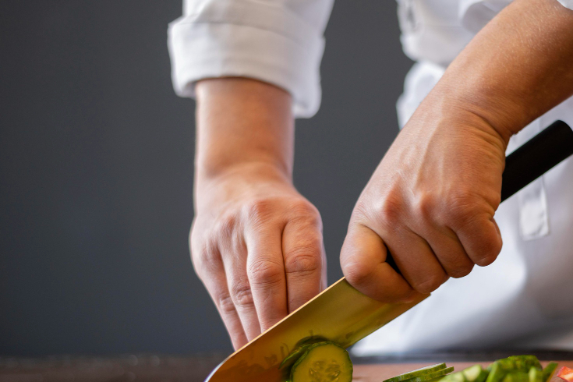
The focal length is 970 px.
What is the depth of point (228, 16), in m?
0.754
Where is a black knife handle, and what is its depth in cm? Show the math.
Location: (532, 161)
Opposite edges: (393, 267), (572, 132)
Apparent size = sqrt((572 - 393)^2 + (267 - 132)^2) = 224 px
Physical size ≈ 14.2 cm
Distance from the camera = focal length * physical size / apparent size = 970 * 14.2 / 224 = 61.5 cm
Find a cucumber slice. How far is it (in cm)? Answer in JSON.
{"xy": [320, 375], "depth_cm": 58.8}
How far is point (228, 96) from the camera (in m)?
0.747
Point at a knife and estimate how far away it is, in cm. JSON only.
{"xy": [348, 302], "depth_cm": 58.8}
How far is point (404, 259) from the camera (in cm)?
57.9
